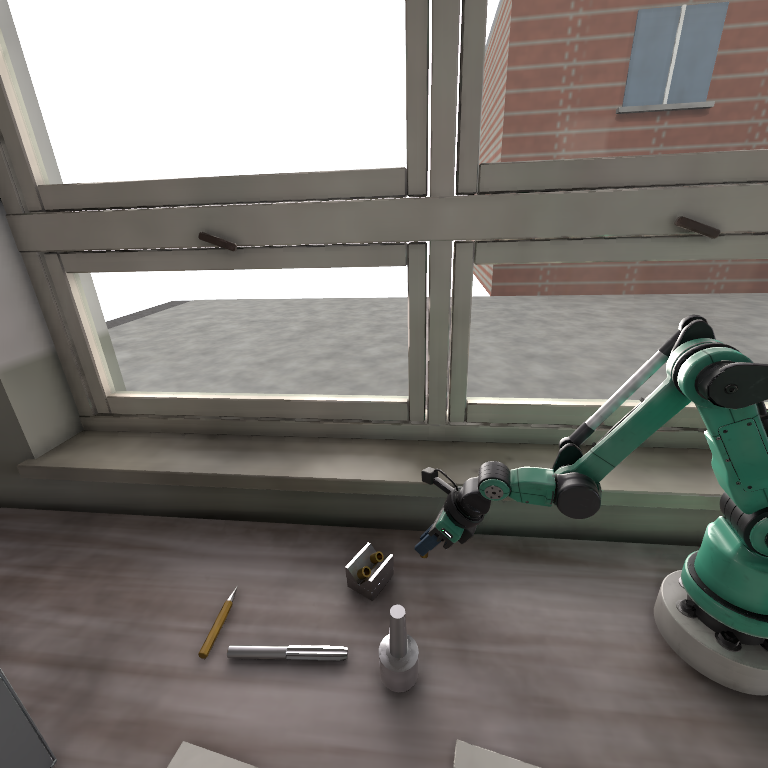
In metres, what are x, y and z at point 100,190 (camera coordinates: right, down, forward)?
(-0.518, -0.354, 0.721)

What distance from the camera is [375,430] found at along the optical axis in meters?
0.841

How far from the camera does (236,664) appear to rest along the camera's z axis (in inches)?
20.52

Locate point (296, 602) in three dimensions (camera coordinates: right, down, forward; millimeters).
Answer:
(-134, 334, 604)

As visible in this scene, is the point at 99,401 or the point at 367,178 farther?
the point at 99,401

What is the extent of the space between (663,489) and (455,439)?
36.5 centimetres

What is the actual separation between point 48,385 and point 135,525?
0.365 m

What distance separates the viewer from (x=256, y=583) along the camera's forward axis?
63.8cm

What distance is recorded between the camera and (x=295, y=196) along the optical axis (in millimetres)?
688

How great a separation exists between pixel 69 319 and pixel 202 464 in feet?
1.395

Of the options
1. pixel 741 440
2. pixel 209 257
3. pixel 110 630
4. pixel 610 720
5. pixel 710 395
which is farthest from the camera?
pixel 209 257

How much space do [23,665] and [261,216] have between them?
74.5 centimetres

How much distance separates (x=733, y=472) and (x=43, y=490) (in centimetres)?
119.6

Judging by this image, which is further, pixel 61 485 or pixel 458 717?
pixel 61 485

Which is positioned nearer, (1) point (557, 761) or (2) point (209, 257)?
(1) point (557, 761)

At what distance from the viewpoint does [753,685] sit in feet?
1.521

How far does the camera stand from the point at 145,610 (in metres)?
0.599

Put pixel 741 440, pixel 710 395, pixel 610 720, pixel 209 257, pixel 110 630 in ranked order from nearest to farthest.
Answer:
pixel 710 395
pixel 741 440
pixel 610 720
pixel 110 630
pixel 209 257

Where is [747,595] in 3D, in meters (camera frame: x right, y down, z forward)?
(0.419, 0.244, 0.454)

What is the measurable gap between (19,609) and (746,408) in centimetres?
100.7

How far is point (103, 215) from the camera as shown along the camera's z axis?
0.730 meters

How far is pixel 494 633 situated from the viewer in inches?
21.62

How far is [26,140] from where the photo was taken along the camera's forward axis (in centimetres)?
71.3
